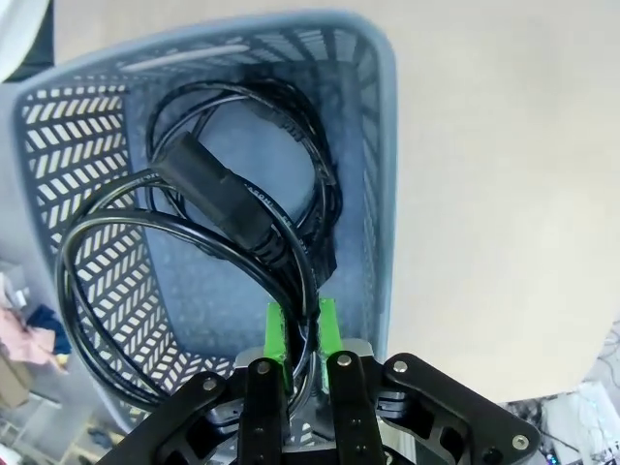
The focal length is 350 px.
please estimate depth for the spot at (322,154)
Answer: 24.5 centimeters
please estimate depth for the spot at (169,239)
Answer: 30.8 centimeters
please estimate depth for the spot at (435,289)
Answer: 30.1 centimeters
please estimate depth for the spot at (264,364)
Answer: 10.6 centimeters
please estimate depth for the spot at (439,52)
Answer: 22.1 centimeters
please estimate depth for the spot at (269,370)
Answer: 10.3 centimeters
